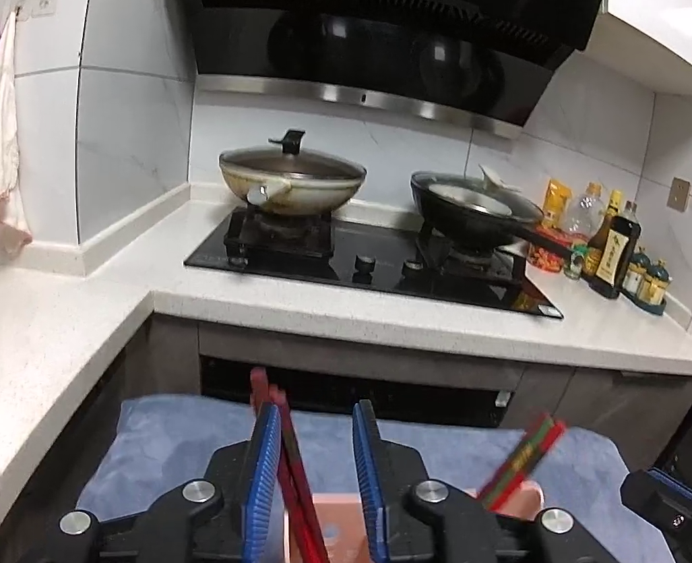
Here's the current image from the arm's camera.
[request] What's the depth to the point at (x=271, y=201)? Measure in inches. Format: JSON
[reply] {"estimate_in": 31.0}
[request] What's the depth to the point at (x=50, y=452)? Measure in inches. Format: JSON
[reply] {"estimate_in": 13.4}
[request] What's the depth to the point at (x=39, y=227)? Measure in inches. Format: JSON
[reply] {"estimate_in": 22.6}
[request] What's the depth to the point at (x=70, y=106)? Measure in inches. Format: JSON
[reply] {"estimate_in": 19.8}
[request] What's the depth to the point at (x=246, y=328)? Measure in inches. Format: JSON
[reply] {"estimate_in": 26.0}
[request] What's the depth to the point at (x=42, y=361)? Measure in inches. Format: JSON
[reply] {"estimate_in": 15.7}
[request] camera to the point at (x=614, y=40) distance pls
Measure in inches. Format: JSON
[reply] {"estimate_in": 29.4}
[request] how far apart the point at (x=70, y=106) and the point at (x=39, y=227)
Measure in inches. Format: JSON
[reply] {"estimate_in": 8.8}
